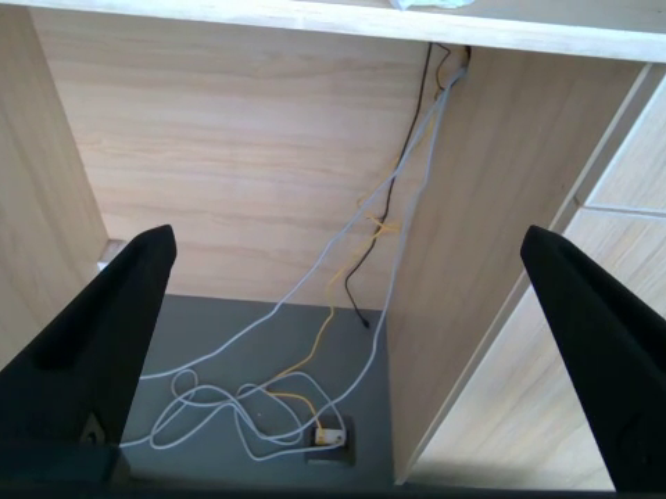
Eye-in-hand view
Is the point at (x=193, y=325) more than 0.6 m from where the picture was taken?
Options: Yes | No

Yes

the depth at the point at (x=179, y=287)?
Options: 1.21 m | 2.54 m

1.21 m

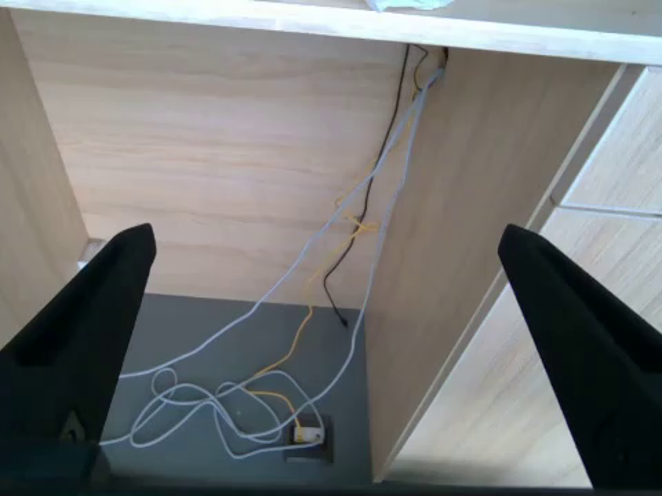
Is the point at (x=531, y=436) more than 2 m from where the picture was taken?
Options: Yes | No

No

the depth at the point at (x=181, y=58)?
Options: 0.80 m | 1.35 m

0.80 m

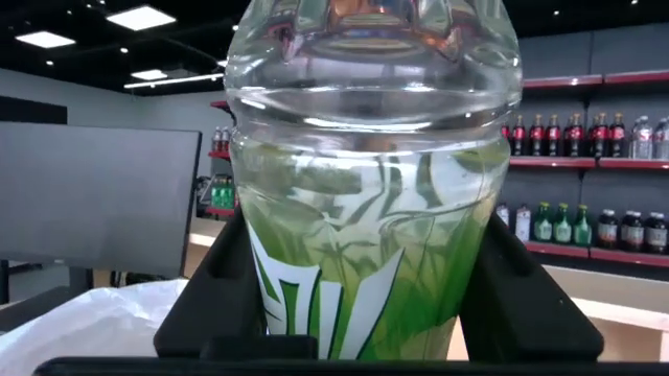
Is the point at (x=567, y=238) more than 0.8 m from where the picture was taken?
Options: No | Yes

Yes

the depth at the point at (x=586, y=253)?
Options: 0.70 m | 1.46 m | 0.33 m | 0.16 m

1.46 m

